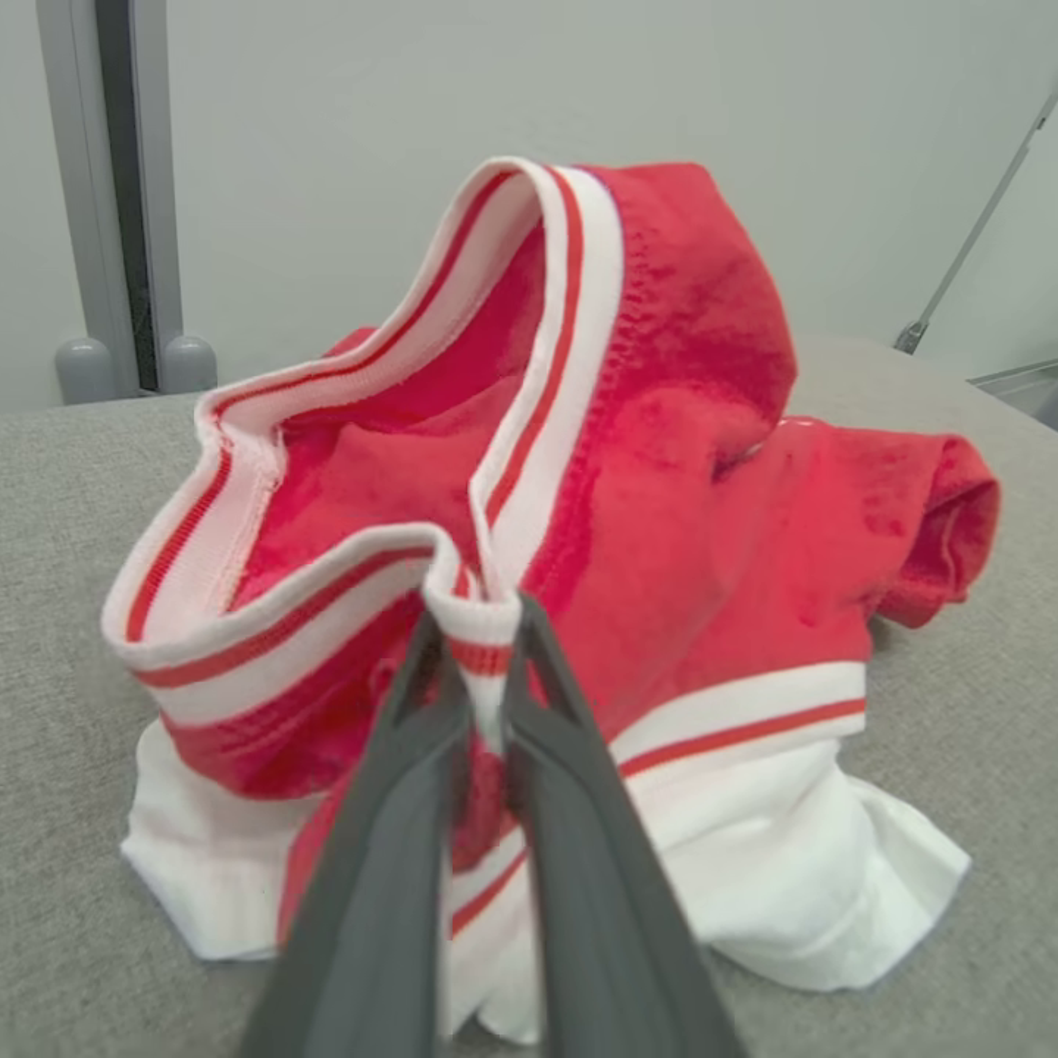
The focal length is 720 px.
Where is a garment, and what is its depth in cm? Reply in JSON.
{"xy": [535, 443], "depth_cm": 12.4}
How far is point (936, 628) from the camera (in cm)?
25.4
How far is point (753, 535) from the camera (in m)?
0.169
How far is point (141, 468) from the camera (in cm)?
23.7
